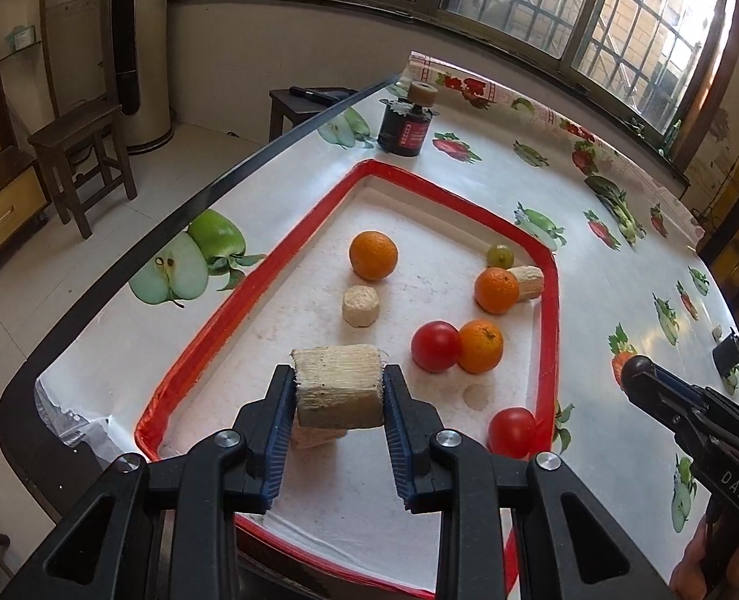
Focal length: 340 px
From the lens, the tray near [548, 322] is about 10in away.
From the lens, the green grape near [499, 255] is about 11in away.
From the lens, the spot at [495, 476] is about 3in away.
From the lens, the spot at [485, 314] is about 10in away.
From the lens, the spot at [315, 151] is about 13in away.
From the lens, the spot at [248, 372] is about 7in away.
